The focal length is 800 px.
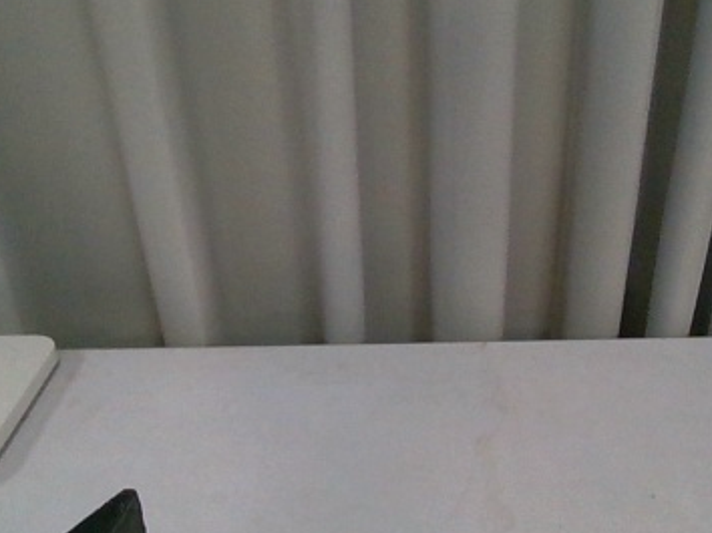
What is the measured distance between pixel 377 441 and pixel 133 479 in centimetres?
14.9

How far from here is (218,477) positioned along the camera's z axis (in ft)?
1.558

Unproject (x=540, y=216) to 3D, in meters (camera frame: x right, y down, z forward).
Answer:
(0.144, -0.039, 0.626)

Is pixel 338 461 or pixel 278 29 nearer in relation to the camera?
pixel 338 461

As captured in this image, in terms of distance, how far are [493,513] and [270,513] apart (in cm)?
12.5

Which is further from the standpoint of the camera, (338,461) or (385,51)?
(385,51)

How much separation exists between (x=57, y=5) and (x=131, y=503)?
549mm

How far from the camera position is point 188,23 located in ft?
1.877

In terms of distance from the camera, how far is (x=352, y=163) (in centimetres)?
59.0

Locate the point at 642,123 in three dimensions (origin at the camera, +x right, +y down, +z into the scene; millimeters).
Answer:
(201, -99, 560)

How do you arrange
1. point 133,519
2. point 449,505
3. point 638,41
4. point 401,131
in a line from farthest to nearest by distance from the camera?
point 401,131 > point 638,41 > point 449,505 > point 133,519

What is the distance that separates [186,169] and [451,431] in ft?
0.903

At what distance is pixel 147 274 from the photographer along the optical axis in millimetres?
668

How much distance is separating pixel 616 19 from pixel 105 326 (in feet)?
1.541

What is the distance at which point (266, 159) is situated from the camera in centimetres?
61.6

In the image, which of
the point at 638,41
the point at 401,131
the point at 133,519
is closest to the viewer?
the point at 133,519

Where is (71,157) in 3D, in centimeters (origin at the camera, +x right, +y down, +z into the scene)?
(-21.5, -8.1, 62.3)

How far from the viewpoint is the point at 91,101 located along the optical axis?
601 millimetres

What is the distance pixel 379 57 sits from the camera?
574 mm

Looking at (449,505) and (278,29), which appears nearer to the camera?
(449,505)

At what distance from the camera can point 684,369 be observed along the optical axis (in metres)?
0.556

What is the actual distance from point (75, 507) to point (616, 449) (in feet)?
1.062

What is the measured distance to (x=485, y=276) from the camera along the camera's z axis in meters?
0.612
